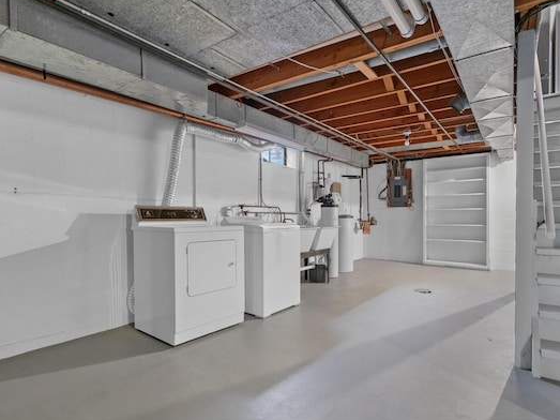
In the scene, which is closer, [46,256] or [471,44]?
[471,44]

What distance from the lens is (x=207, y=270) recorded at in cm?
282

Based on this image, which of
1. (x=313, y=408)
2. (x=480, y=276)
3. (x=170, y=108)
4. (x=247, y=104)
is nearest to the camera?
(x=313, y=408)

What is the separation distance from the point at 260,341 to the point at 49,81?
285cm

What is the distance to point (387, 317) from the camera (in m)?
3.19

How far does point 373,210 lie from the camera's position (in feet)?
24.9

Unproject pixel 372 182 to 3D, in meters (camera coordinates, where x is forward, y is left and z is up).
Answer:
(7.64, -2.37, 0.69)

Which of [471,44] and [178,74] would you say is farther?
[178,74]

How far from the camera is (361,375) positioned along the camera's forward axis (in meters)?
2.04

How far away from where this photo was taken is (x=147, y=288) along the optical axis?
289cm

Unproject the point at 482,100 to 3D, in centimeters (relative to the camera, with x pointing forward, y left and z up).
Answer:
(311, -213, 115)

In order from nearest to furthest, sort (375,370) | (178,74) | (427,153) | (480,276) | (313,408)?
(313,408) → (375,370) → (178,74) → (480,276) → (427,153)

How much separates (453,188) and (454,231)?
98cm

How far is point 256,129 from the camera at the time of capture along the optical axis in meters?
3.85

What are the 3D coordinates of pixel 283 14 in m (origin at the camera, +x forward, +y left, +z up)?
(1.95, -0.02, 1.24)

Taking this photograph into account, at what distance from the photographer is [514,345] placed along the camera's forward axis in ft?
7.82

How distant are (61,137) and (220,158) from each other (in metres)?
1.77

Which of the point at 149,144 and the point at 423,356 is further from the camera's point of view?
the point at 149,144

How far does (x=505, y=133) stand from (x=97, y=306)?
5522 mm

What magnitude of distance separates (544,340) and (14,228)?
13.6 feet

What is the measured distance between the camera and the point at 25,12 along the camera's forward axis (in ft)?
6.18

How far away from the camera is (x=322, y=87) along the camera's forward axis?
11.6ft

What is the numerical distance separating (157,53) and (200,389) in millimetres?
2542
